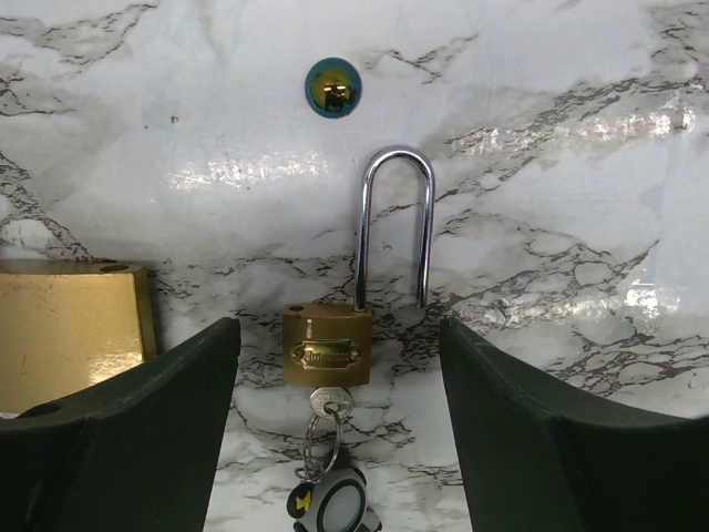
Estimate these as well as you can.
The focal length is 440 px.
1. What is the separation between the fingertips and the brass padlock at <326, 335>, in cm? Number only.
0.8
